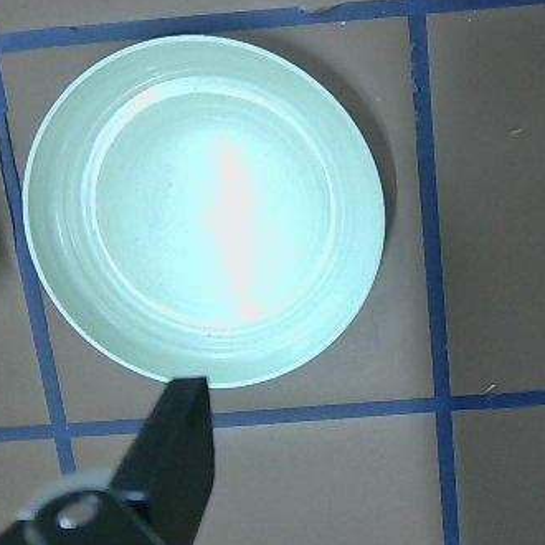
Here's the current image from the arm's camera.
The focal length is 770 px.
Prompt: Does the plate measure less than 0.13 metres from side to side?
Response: No

